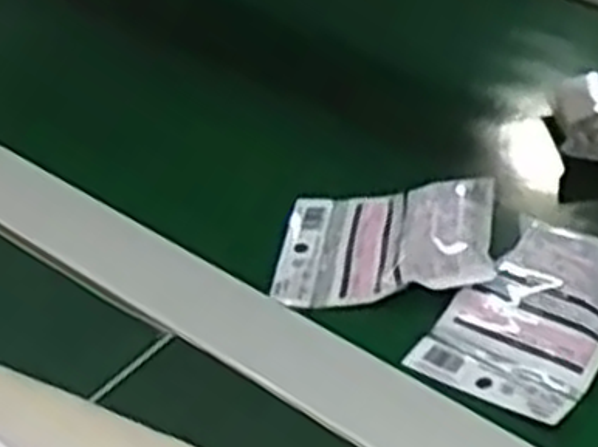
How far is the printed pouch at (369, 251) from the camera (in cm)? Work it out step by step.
Edges: (278, 257), (492, 230)
True span ≈ 13.0 cm
Span in pixels = √((492 - 278)² + (257 - 230)²) = 216 px
Focal length ≈ 1130 px
Depth = focal length · true span / span in pixels = 1130 · 13.0 / 216 = 68.0 cm
